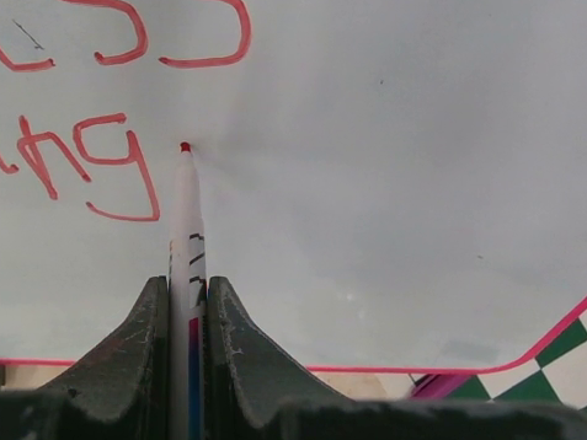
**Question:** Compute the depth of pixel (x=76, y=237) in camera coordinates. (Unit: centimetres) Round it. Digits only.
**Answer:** 21

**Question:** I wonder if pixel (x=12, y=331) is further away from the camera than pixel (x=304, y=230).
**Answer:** Yes

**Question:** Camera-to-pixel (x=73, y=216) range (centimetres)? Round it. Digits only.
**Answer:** 20

